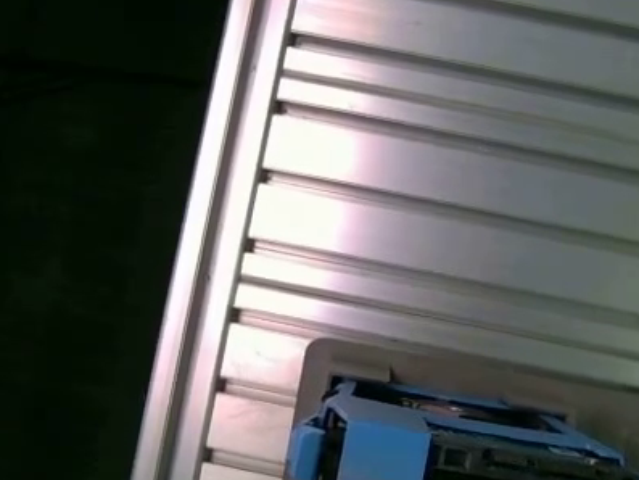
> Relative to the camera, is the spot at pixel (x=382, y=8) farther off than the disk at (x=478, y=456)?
Yes.
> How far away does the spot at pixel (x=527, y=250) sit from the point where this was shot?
Maybe 34.5 centimeters.
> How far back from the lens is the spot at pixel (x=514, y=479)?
Somewhere near 18.9 centimeters.
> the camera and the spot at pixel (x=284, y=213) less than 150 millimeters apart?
No.
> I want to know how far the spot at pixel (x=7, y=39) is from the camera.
Approximately 127.8 centimeters.
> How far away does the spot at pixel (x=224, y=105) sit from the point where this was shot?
Looks like 37.1 centimeters.
